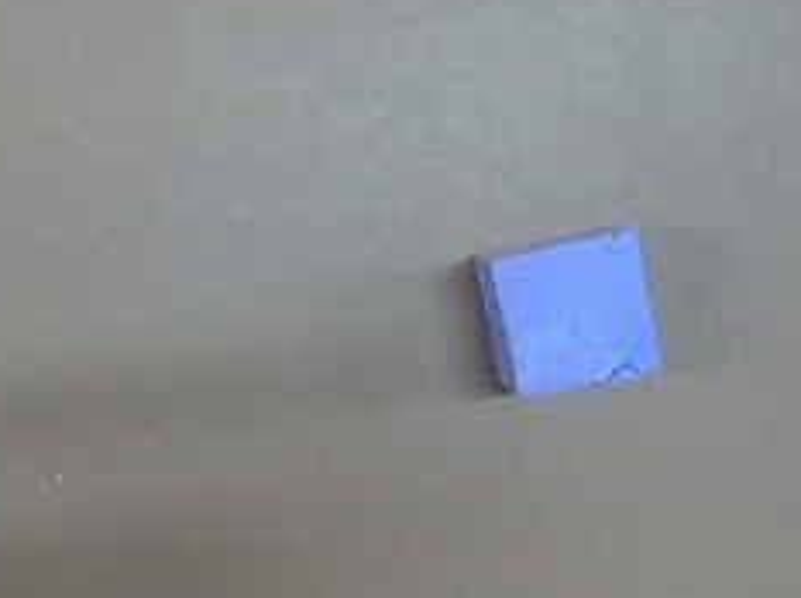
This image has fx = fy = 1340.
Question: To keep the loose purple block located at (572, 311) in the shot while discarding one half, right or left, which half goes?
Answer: left

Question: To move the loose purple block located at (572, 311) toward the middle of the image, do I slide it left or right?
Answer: left

